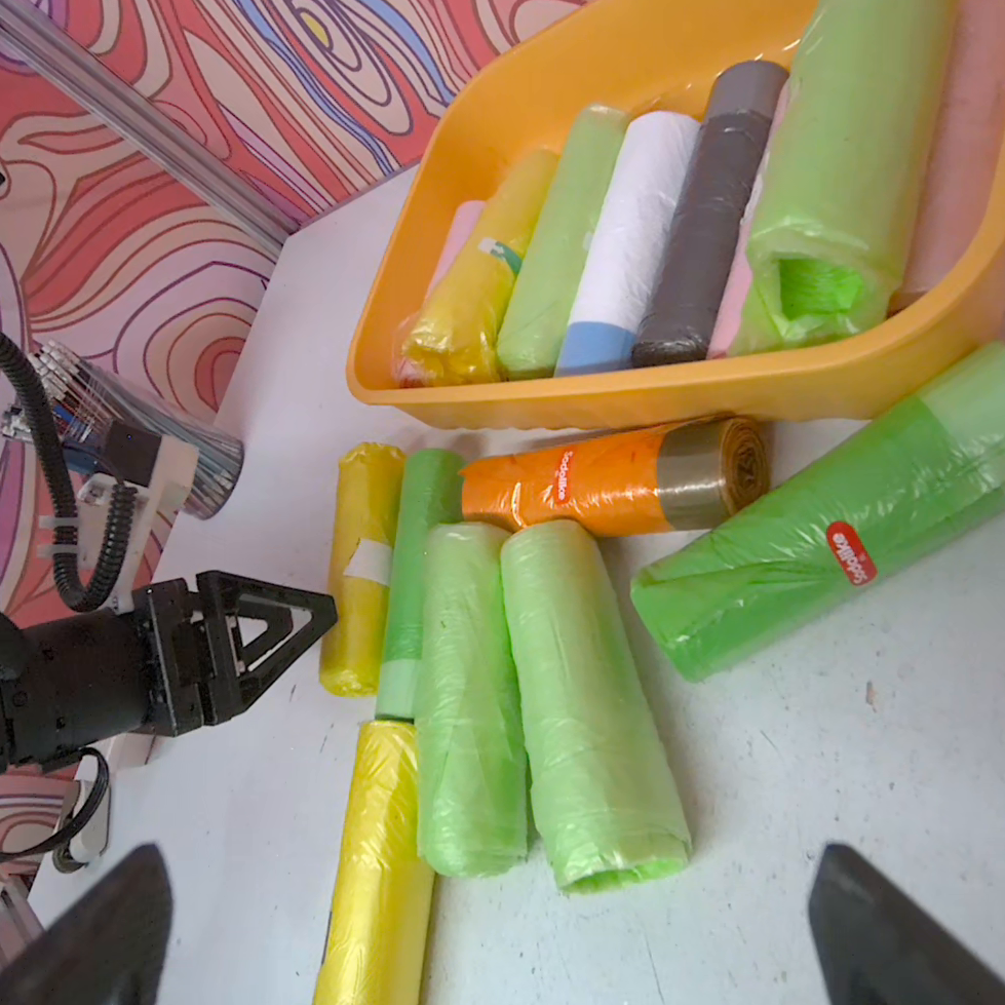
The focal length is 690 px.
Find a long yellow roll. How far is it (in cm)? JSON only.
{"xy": [381, 904], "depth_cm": 31.4}
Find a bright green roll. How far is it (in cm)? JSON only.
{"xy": [976, 442], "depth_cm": 21.6}
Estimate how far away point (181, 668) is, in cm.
32.4
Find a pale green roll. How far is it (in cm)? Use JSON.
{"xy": [552, 271], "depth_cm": 38.6}
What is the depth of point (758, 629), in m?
0.252
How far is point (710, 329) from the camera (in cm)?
30.6
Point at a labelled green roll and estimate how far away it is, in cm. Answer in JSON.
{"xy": [470, 699], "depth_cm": 30.7}
